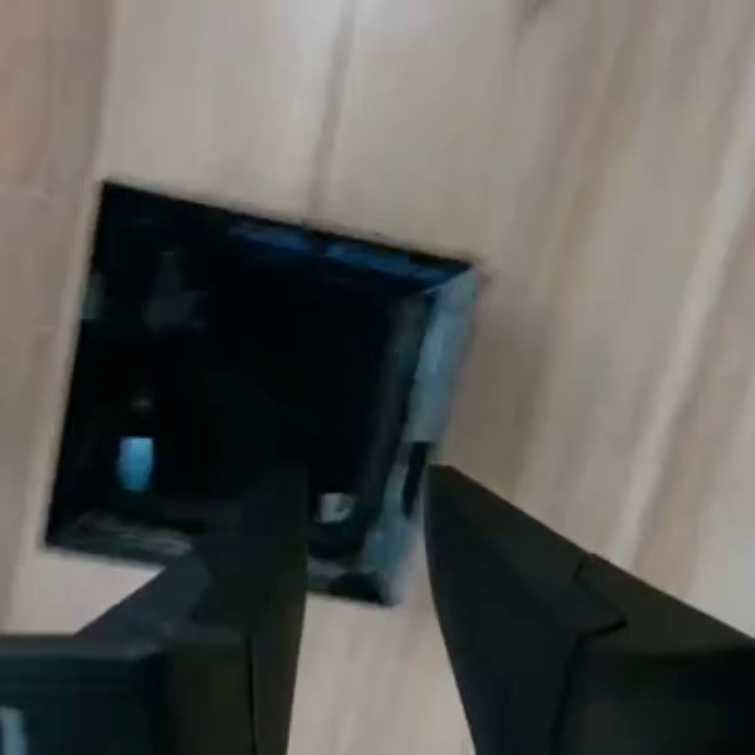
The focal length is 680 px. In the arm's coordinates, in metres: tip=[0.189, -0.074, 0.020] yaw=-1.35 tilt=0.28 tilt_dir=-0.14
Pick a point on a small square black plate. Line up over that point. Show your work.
Small square black plate: at (246, 399)
Spot straight below the gripper: (357, 477)
Error right in the picture ≈ -0.020 m
Error up in the picture ≈ 0.015 m
Picture right, in the arm's axes = (cos(yaw), sin(yaw)) = (cos(-1.35), sin(-1.35)) = (0.219, -0.976)
Picture up, in the arm's axes = (-sin(yaw), cos(yaw)) = (0.976, 0.219)
Move = error right × picture right + error up × picture up = -0.020 × (0.219, -0.976) + 0.015 × (0.976, 0.219) = (0.010, 0.023) m
New position = tip + move = (0.189, -0.074) + (0.010, 0.023) = (0.199, -0.051) m
Length of the move = √(0.010² + 0.023²) = 0.025 m
Lined up before moving (within 0.02 m)? 0.025 ≥ 0.02, so no
